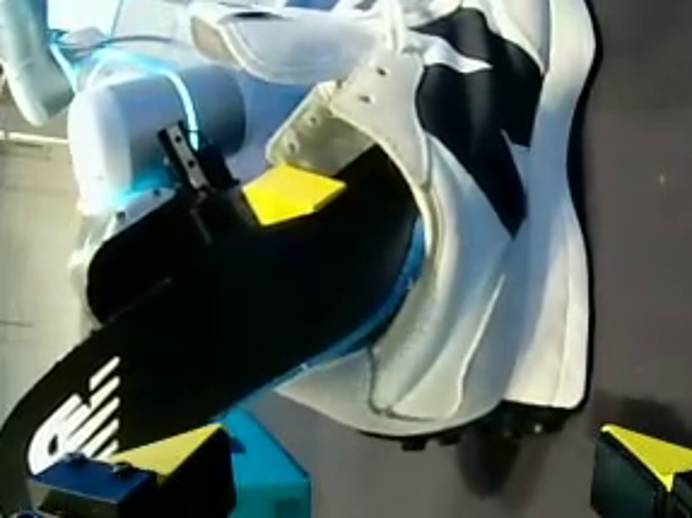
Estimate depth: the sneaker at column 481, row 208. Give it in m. I'd say 0.176 m.
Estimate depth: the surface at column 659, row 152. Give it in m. I'd say 0.165 m.
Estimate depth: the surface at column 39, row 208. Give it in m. I'd say 6.261 m.
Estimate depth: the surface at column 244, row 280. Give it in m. I'd say 0.161 m.
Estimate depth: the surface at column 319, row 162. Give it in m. I'd say 0.217 m.
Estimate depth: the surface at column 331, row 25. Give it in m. I'd say 0.182 m.
